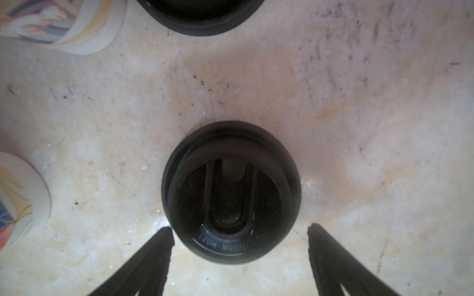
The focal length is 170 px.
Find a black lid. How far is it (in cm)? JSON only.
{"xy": [230, 192], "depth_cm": 10.8}
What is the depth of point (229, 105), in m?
0.10
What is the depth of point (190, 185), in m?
0.10
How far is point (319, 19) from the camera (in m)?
0.09
